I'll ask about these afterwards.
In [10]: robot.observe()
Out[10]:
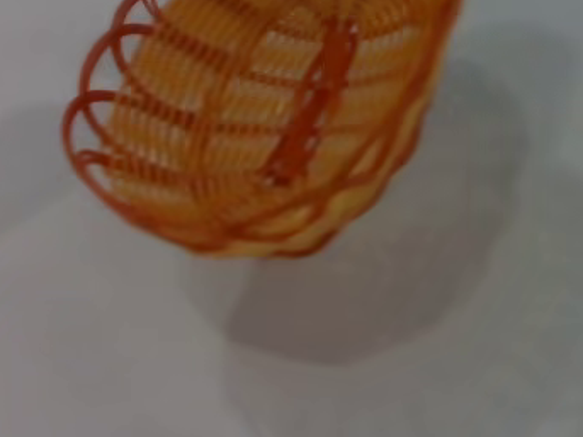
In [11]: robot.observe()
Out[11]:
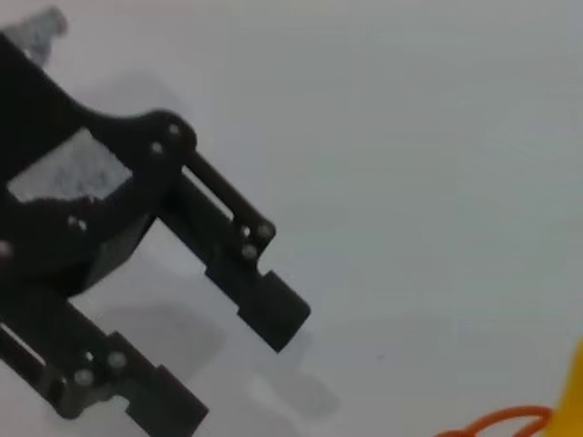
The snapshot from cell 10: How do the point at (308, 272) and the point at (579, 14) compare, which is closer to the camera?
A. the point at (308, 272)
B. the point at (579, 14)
A

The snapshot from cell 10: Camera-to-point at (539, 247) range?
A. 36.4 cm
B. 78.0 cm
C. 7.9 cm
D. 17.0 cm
A

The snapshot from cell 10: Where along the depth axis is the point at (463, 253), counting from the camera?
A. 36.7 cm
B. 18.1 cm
A

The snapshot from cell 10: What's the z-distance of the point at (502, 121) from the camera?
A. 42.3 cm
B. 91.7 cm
A

